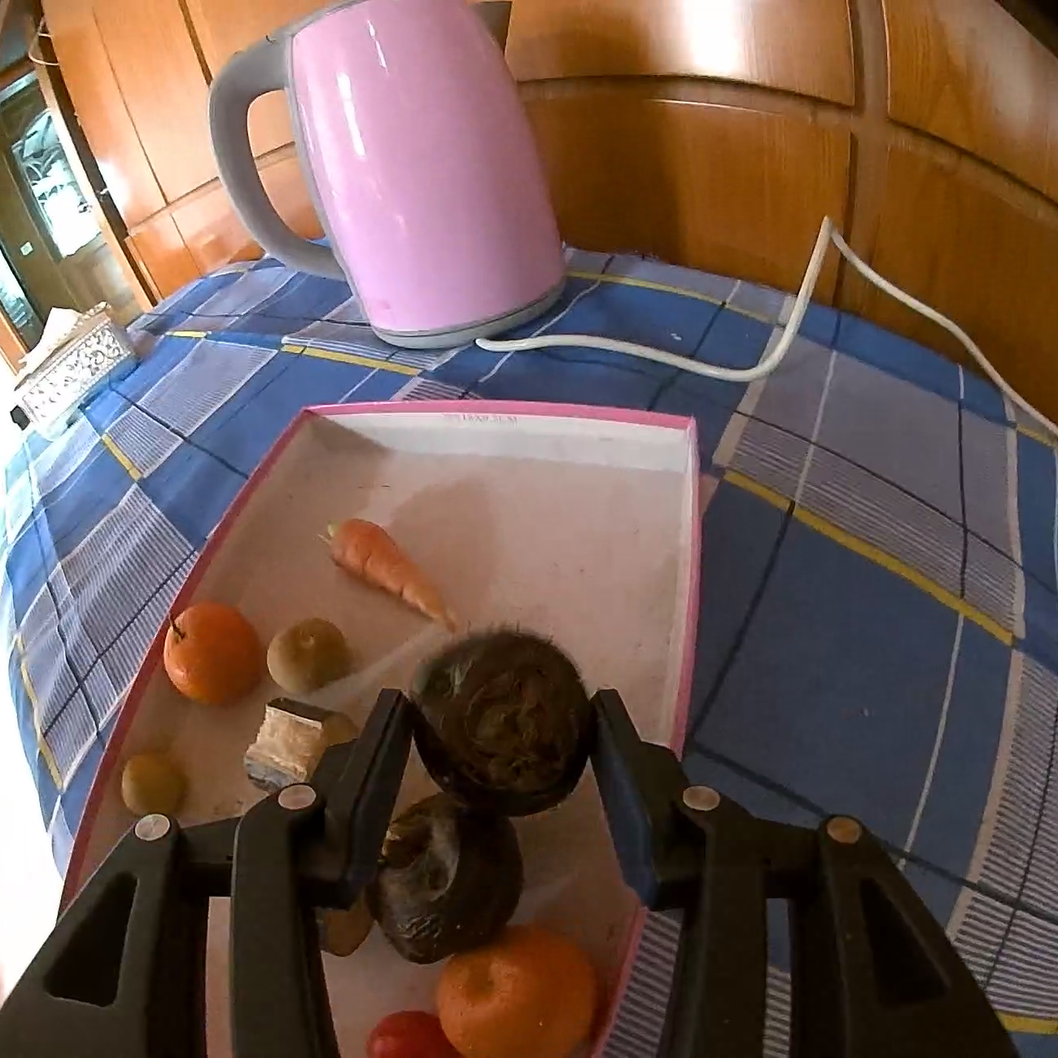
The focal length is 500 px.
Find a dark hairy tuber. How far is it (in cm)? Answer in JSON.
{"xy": [501, 725], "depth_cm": 10.1}
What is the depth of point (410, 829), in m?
0.11
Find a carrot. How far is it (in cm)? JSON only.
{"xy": [391, 566], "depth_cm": 17.9}
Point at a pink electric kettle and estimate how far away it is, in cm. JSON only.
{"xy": [420, 172], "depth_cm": 20.2}
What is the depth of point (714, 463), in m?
0.20
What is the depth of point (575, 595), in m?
0.17
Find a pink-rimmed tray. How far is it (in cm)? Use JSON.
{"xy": [688, 570], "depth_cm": 14.3}
